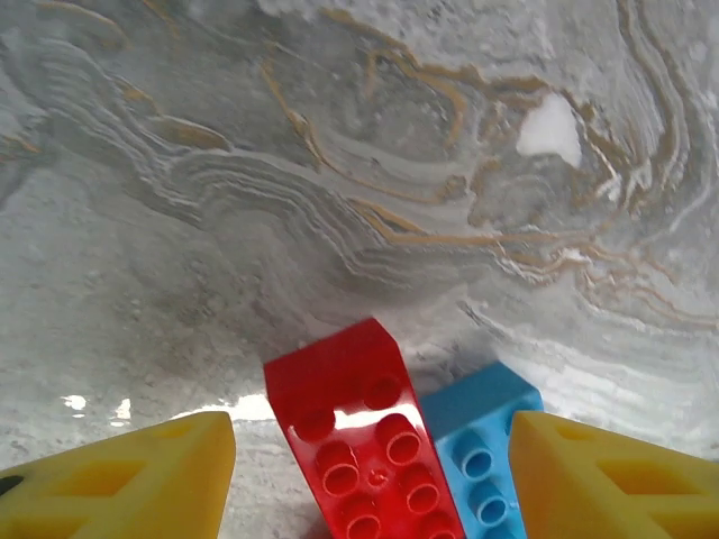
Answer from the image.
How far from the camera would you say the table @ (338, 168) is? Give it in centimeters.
10.8 centimeters
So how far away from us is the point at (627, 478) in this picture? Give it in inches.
2.7 inches
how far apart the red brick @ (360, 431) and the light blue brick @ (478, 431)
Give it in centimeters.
3.2 centimeters
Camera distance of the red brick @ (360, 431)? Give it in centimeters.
10.3 centimeters
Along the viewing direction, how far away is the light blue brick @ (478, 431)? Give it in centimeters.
11.3 centimeters
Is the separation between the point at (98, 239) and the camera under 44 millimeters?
nope
